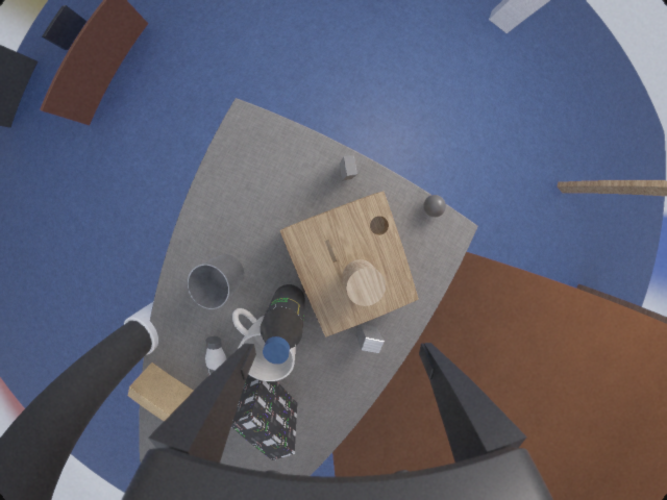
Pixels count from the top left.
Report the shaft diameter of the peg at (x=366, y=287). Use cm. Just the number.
5.2
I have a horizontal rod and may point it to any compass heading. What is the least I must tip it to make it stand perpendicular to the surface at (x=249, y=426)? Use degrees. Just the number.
90
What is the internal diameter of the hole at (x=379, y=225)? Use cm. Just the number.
2.9
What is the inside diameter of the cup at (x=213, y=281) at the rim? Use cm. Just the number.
6.6
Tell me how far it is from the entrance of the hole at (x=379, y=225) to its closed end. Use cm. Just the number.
2.1
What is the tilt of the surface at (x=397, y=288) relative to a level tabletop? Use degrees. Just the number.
0
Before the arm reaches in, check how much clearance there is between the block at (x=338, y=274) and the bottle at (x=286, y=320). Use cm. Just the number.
1.3
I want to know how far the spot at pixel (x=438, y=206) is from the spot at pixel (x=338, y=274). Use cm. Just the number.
20.0
